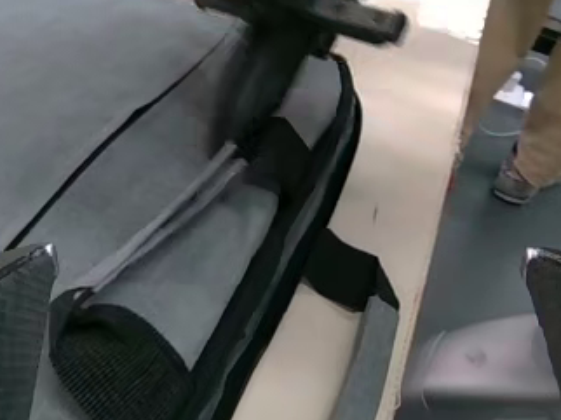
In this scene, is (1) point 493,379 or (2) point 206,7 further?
(1) point 493,379

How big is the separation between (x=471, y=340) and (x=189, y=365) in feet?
1.180

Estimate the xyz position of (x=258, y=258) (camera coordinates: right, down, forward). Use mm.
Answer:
(-10, 21, 296)

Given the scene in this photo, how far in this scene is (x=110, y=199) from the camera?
28.3 centimetres

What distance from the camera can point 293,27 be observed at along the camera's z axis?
0.307 m

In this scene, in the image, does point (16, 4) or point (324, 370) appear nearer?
point (324, 370)

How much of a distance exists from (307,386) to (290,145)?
0.371 feet

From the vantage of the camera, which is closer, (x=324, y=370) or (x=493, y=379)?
(x=324, y=370)

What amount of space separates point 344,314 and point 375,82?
0.168 m

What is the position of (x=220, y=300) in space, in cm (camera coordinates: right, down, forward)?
(-2.4, 3.6, 27.4)

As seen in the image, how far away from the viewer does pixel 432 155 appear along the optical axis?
1.224 feet

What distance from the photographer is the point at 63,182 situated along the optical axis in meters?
0.284

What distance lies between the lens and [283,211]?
0.319 m

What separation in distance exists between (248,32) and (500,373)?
34.0 centimetres

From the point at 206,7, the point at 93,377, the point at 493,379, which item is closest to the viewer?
the point at 93,377

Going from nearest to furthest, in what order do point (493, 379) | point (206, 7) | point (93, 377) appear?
point (93, 377) < point (206, 7) < point (493, 379)

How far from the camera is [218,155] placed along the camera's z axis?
309mm

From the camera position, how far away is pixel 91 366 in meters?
0.229

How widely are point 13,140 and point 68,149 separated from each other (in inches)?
1.02

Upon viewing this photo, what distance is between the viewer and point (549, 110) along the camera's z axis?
1196 millimetres

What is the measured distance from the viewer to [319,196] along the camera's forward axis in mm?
334

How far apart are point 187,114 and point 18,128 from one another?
0.079 m

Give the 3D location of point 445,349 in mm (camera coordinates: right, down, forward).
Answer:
(132, 113, 569)
